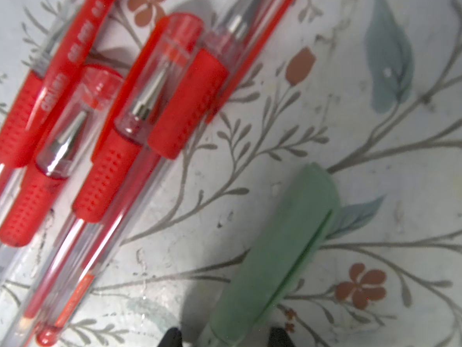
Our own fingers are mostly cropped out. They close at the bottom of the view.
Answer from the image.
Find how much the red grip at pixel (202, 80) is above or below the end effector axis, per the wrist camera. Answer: 8.2 centimeters up.
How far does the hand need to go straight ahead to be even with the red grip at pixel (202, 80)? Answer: 1.5 centimeters.
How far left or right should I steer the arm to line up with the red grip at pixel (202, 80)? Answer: 0.8 centimeters to the left.
